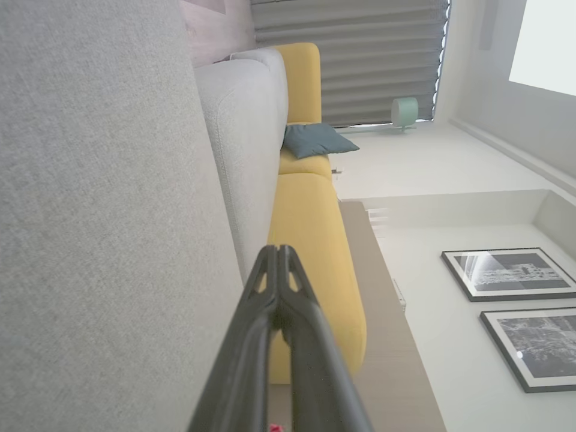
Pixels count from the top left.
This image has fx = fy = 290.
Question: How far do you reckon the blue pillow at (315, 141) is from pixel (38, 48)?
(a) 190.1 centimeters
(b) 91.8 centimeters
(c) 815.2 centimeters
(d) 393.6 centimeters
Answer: (a)

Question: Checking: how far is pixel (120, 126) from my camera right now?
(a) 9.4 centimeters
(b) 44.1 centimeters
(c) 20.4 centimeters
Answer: (c)

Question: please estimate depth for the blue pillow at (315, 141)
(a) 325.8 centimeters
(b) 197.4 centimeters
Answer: (b)

